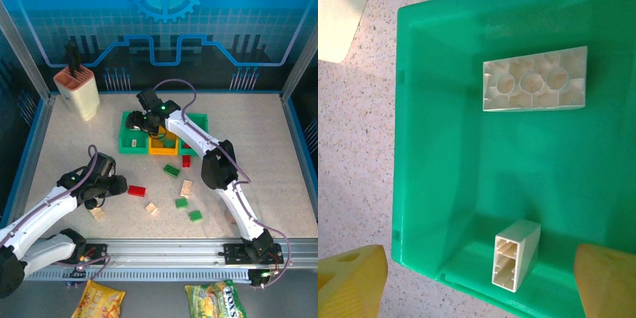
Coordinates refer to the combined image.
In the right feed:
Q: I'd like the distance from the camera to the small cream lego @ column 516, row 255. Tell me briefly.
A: I'd estimate 0.150 metres.
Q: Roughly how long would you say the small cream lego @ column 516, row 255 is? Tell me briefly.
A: I'd put the small cream lego @ column 516, row 255 at 0.047 metres.
